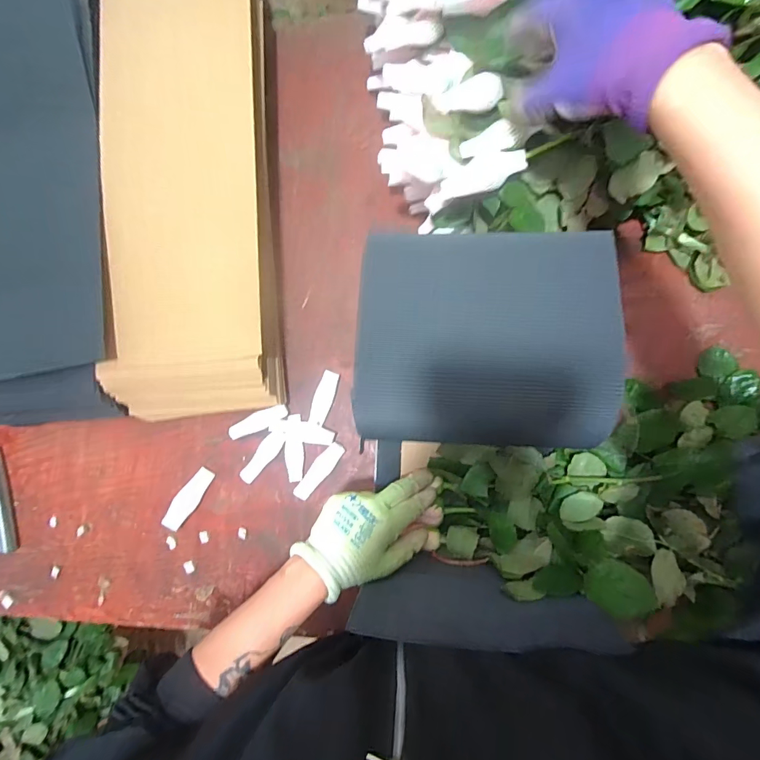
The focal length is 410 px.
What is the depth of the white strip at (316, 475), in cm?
55.9
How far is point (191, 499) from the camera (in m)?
0.567
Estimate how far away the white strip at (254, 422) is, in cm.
57.0
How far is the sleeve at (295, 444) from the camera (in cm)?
56.9
